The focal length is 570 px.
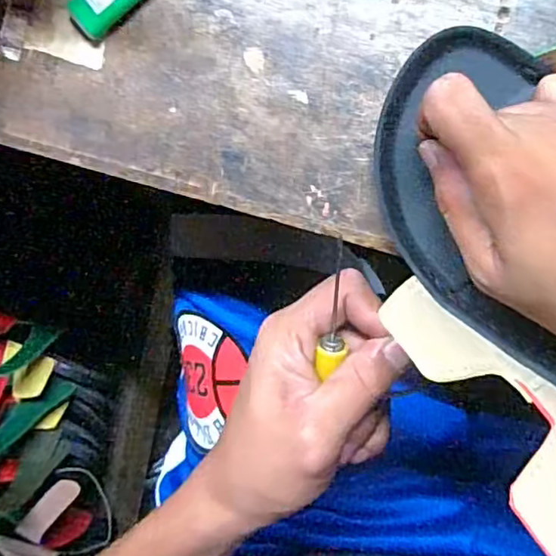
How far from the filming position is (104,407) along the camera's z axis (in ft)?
2.777

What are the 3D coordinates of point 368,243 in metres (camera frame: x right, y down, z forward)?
(0.044, -0.019, 0.272)

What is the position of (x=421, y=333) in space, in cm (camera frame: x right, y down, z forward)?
(5.7, 2.0, 22.4)

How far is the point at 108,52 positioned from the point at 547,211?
0.746 ft

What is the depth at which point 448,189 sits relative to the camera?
0.733ft

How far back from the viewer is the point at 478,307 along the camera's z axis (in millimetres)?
254

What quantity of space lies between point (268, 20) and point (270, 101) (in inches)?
1.59

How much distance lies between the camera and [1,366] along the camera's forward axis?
75.6 cm

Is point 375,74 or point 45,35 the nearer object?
point 375,74

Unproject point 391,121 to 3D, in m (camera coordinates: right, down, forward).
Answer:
(0.051, -0.071, 0.243)

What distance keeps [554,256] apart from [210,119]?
6.86 inches

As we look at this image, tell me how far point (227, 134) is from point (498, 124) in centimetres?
13.6

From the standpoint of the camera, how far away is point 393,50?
256mm

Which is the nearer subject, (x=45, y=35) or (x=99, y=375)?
(x=45, y=35)

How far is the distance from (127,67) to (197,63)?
0.125 ft

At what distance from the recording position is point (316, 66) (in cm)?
26.5

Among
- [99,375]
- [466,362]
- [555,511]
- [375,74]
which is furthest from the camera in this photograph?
[99,375]

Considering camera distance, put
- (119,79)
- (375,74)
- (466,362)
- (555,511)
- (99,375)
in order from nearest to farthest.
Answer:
(555,511)
(466,362)
(375,74)
(119,79)
(99,375)

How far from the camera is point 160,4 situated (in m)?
0.277

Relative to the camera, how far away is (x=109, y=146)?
29.3 centimetres

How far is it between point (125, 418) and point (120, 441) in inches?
1.20

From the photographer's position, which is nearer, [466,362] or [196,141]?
[466,362]

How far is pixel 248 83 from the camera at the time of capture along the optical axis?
0.900ft
